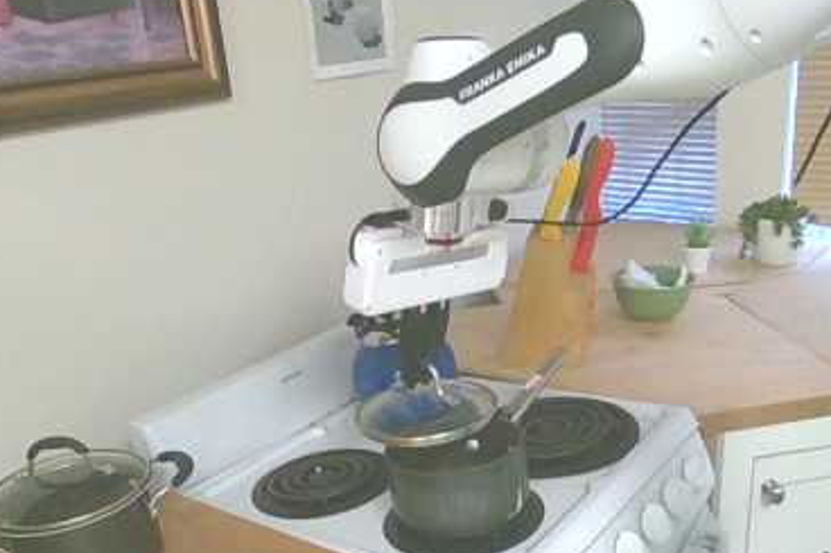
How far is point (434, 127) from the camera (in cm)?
71.1
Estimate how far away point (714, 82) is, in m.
0.64
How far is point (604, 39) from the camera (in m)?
0.62
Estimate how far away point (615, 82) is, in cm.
63.4
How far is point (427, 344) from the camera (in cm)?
95.8
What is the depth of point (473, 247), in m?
0.94
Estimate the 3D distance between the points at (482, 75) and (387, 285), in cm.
25.3
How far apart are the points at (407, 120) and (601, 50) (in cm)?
17.4
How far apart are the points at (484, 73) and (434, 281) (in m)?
0.28
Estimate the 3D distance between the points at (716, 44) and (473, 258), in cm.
38.9
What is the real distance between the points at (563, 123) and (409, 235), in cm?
18.1
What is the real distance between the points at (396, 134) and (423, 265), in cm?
19.2
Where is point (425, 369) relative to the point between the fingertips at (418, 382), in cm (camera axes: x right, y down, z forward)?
0.8, -1.4, -1.8
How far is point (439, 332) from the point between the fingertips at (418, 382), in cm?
6.2
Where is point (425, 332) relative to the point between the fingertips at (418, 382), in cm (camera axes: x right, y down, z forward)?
0.9, -5.1, -3.8
